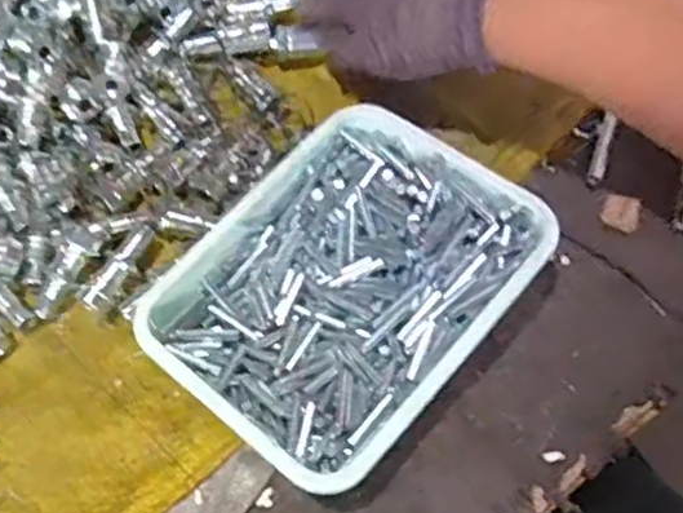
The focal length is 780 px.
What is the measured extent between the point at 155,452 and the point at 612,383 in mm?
217

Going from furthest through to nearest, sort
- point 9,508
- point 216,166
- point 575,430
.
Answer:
point 216,166 → point 575,430 → point 9,508

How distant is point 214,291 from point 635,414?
204 millimetres

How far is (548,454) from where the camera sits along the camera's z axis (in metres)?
0.37

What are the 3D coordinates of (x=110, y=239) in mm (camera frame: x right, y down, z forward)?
(-121, -9, 398)

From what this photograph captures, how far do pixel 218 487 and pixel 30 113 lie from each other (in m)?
0.22

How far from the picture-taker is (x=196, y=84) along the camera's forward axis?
1.479ft

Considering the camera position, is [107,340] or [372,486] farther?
[107,340]

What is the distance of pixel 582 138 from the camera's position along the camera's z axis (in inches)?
17.73

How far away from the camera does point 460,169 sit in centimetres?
39.4

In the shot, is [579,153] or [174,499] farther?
[579,153]

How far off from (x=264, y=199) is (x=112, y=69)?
121mm

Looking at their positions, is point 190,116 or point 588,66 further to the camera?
point 190,116

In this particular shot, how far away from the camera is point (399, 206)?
1.272ft

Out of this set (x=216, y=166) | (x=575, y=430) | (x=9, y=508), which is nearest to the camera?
(x=9, y=508)

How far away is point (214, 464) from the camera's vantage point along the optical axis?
13.90 inches

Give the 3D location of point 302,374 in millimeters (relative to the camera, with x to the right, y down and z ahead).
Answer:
(-18, 55, 363)

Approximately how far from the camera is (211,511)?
1.121 ft

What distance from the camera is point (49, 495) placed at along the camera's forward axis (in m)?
0.34

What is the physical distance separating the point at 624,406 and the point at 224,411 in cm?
18.9

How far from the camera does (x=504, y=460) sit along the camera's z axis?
0.36 metres

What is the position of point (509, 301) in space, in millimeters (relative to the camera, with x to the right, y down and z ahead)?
(72, 20, 357)

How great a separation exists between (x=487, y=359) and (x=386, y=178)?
0.10 m
